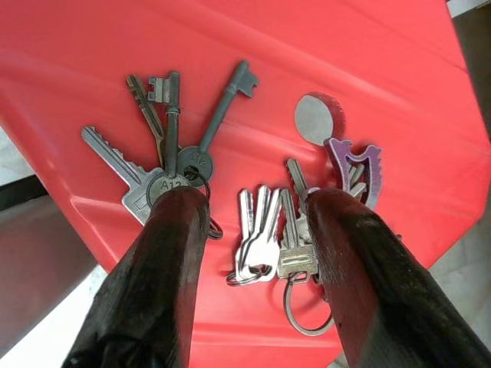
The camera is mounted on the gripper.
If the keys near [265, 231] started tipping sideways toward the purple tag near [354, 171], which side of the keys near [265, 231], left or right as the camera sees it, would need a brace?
right
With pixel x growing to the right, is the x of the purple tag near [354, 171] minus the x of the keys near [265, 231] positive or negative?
positive
